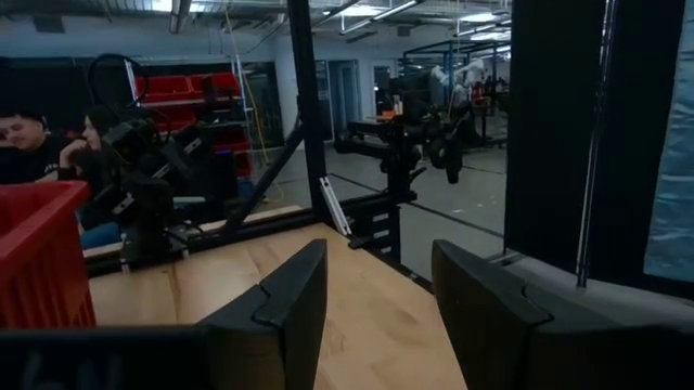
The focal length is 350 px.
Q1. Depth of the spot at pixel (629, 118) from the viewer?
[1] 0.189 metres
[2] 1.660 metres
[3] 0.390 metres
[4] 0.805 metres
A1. [2]

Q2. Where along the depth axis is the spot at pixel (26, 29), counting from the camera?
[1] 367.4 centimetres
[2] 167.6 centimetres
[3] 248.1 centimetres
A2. [1]

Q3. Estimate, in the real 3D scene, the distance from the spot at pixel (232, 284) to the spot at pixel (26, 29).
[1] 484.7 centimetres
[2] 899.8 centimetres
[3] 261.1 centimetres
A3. [1]

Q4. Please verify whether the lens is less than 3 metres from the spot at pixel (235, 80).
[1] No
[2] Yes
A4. [1]

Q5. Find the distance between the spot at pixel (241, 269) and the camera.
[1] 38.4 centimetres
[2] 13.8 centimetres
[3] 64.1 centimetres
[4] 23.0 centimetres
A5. [3]

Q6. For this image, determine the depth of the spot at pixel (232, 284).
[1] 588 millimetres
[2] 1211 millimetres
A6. [1]

